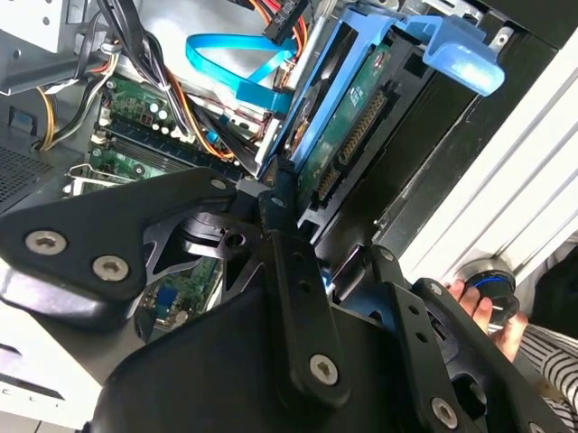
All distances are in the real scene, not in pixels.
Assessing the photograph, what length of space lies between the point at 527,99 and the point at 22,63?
0.418m

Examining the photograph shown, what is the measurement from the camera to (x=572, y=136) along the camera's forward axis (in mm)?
365

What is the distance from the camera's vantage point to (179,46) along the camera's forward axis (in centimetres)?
32.8

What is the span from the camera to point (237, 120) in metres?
0.335

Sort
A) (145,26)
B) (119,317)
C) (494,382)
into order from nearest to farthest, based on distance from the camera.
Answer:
(119,317) < (494,382) < (145,26)

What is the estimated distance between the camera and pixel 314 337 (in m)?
0.069

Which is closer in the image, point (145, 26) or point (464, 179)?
point (145, 26)

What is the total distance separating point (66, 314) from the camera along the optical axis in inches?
2.43

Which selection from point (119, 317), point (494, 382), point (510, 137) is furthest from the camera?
point (510, 137)

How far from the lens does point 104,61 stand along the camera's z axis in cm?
29.8

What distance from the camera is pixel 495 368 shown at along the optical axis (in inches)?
3.57

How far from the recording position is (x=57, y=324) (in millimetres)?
62

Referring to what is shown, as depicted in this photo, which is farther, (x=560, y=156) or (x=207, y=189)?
(x=560, y=156)

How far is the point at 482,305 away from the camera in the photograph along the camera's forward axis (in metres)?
0.414

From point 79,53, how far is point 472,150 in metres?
0.269

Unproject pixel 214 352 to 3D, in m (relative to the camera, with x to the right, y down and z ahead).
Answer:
(-0.013, 0.025, 0.065)

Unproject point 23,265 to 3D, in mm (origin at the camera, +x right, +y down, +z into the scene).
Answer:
(-44, 8, 59)

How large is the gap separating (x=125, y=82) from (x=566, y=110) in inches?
16.84

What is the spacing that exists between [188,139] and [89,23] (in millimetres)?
116

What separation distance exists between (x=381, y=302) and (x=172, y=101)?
244mm

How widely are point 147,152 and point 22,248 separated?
0.987 feet

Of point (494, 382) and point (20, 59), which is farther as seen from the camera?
point (20, 59)

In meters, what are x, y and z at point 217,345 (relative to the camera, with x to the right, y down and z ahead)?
(-0.013, 0.024, 0.066)
